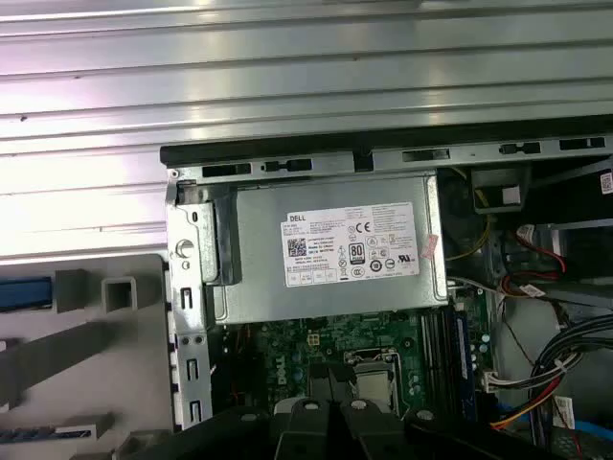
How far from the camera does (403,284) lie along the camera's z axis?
220 mm

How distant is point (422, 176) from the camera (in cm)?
22.1

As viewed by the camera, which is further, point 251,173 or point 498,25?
point 498,25

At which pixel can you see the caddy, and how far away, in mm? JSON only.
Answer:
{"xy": [72, 350], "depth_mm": 315}

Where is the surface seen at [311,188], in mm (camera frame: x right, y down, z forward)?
(4, -27, 219)

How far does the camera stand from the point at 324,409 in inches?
4.27

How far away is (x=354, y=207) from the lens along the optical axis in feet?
0.722

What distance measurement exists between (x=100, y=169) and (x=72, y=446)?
0.267m

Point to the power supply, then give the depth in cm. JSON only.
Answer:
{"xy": [326, 249], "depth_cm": 21.9}

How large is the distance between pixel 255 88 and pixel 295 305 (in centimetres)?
25.4

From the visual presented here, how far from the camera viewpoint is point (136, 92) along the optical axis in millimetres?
381

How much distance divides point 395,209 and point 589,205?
14.1 centimetres

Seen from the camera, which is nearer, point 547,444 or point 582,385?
point 547,444

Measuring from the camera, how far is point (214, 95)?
1.252 feet

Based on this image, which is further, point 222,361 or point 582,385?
point 582,385

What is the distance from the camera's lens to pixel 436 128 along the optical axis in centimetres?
21.2

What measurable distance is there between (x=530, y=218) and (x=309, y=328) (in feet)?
0.697

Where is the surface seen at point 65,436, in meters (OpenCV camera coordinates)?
(-0.216, 0.181, 0.339)

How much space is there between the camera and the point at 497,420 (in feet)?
1.098
